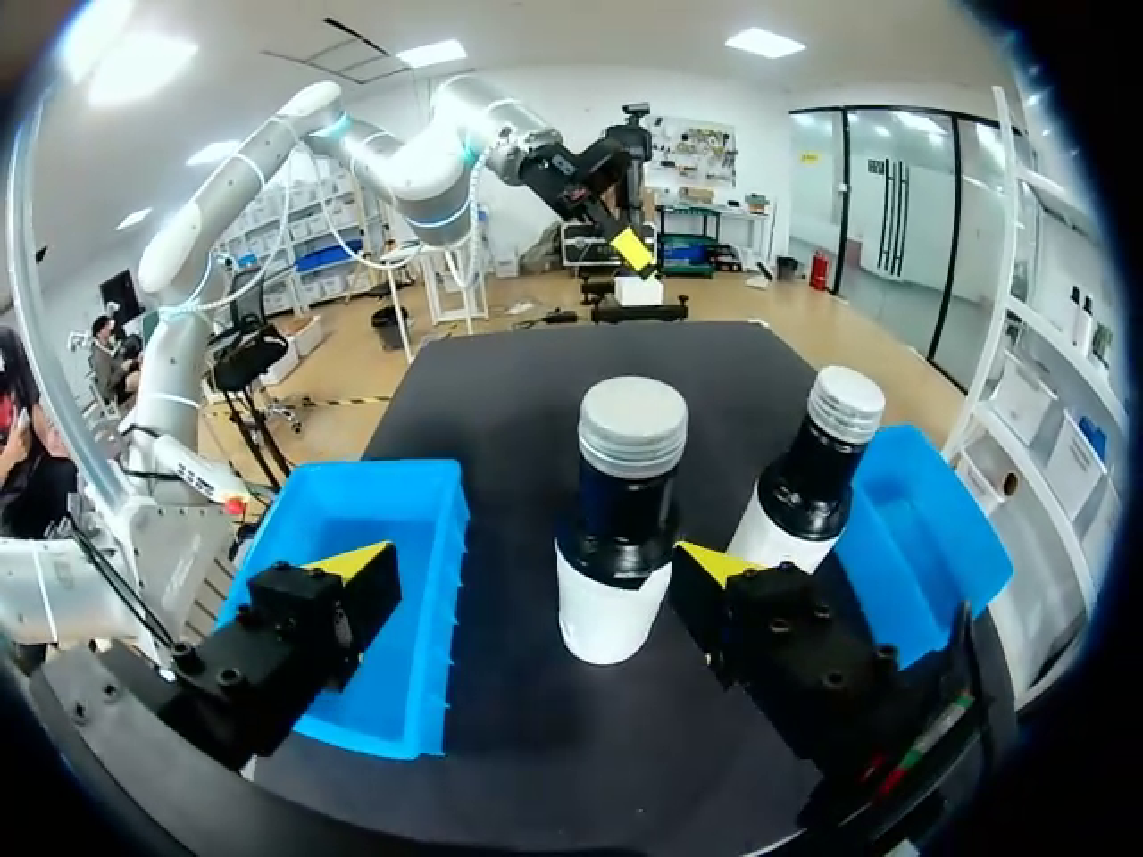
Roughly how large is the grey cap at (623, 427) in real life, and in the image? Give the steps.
True size ≈ 3.7 cm
Opposite edges: (579, 427), (686, 427)
Apparent size = 686 − 579 = 107 px
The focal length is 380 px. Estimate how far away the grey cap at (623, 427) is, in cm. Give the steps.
Depth = focal length × true size ÷ apparent size = 380 × 3.7 ÷ 107 = 13.1 cm
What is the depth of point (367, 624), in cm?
8.3
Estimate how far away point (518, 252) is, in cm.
388.8
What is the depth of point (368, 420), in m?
1.812
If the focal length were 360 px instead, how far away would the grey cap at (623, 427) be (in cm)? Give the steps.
Depth = focal length × true size ÷ apparent size = 360 × 3.7 ÷ 107 = 12.4 cm
